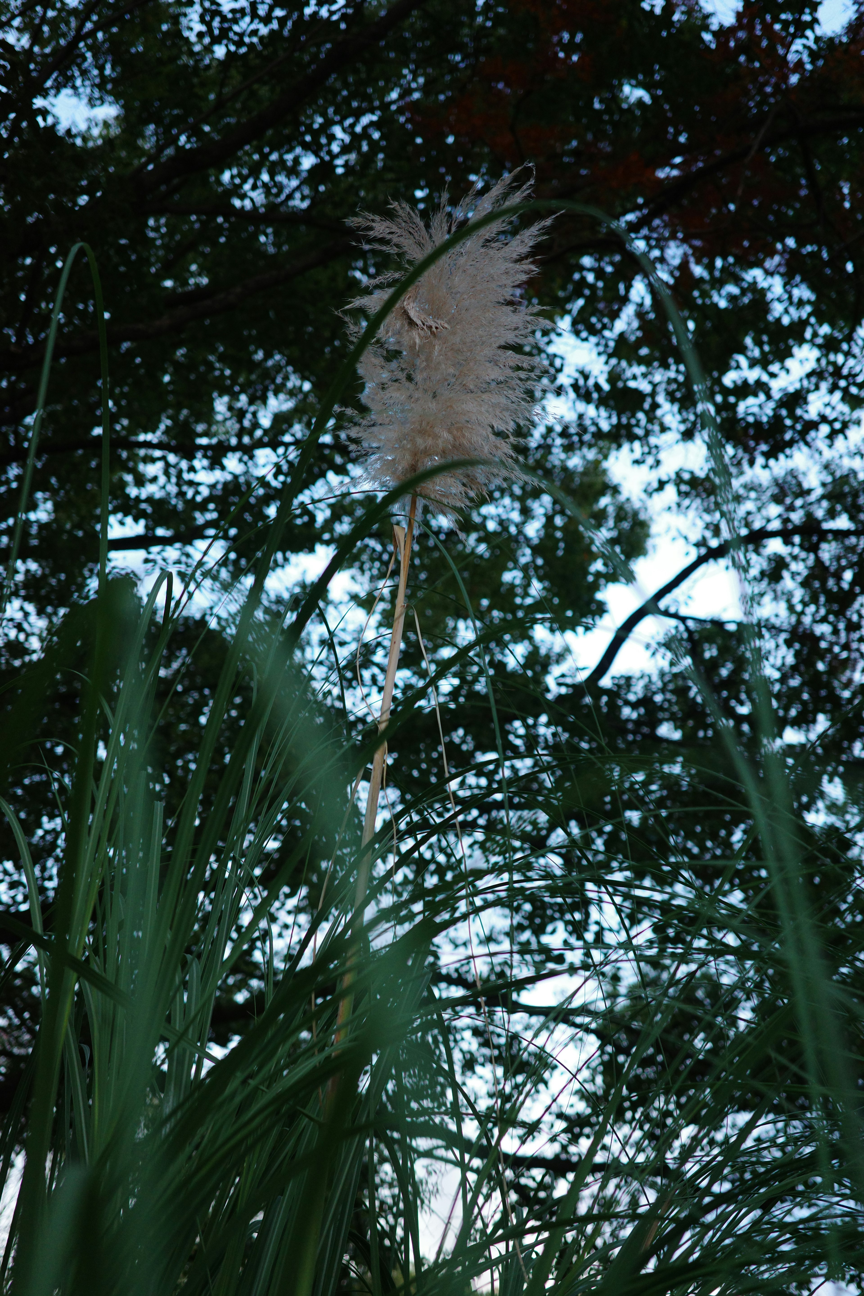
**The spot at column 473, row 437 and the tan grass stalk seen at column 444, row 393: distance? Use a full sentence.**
The distance of the spot at column 473, row 437 from the tan grass stalk seen at column 444, row 393 is about 0.08 m.

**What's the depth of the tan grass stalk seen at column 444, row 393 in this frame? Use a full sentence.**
In camera coordinates, the tan grass stalk seen at column 444, row 393 has a depth of 1.71 m.

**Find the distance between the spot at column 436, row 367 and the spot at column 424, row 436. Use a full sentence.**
Going straight from the spot at column 436, row 367 to the spot at column 424, row 436 covers 0.11 m.

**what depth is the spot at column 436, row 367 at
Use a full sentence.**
The distance from the camera to the spot at column 436, row 367 is 1.72 m.

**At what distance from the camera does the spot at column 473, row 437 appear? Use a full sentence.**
Relative to the camera, the spot at column 473, row 437 sits at a depth of 1.73 m.

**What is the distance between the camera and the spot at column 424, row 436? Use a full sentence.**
The spot at column 424, row 436 has a depth from the camera of 1.70 m.

